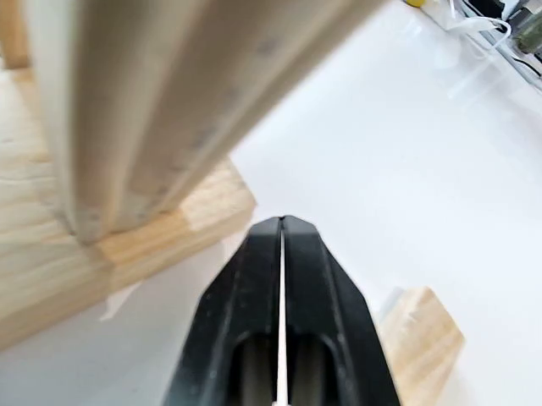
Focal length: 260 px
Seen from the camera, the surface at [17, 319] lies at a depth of 0.080 meters.
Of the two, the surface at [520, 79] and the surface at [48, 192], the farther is the surface at [520, 79].
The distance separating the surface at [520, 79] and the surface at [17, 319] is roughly 0.716 meters.
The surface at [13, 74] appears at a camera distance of 0.106 meters.
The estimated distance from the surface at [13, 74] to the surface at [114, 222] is 0.084 meters.
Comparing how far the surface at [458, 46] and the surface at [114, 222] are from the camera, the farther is the surface at [458, 46].
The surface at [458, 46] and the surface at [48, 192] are 0.548 meters apart.
